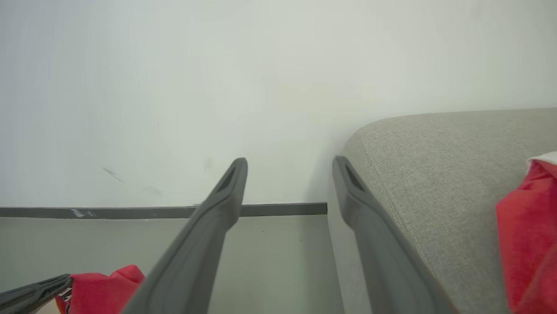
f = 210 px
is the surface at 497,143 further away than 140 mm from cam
Yes

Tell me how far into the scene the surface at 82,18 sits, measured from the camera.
331 mm

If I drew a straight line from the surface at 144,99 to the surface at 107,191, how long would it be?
336 mm

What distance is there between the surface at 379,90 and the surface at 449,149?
180 mm

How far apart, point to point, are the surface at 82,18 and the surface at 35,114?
268 mm

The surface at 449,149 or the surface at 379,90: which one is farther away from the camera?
The surface at 379,90

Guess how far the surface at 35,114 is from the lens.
440 mm

